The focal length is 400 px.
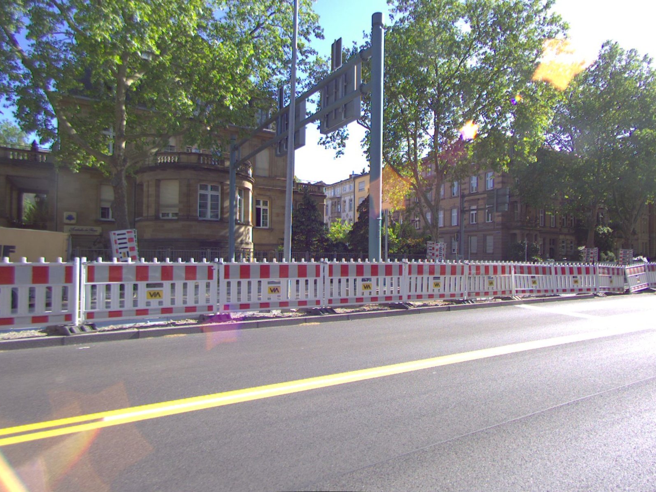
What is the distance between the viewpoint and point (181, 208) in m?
25.0

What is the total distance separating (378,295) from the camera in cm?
919

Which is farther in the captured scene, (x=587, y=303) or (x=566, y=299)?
(x=566, y=299)

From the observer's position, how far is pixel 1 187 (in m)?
24.4

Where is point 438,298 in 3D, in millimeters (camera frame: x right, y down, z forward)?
(3192, 1453, 11642)

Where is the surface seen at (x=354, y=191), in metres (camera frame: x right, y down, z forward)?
(4.83, -9.82, 75.29)

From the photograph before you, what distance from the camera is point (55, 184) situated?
2519cm

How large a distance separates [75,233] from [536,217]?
50247 mm

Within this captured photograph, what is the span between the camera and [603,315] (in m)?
9.28

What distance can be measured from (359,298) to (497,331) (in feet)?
9.47

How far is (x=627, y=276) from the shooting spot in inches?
612

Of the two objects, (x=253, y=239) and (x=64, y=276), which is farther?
(x=253, y=239)

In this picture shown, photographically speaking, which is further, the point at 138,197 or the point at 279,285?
the point at 138,197

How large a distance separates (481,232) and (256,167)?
2946cm

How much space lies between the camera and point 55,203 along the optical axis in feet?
82.6

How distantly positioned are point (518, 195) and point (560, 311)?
40102 mm

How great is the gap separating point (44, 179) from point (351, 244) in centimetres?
2258

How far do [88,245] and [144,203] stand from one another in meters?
4.00

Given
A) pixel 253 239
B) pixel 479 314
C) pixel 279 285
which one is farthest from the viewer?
pixel 253 239

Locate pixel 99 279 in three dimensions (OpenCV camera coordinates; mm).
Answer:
(-3648, 508, 6399)

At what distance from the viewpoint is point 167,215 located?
2554 cm

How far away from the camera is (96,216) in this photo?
26291 millimetres

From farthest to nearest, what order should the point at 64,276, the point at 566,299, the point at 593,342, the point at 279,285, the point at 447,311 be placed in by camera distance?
the point at 279,285, the point at 566,299, the point at 447,311, the point at 593,342, the point at 64,276
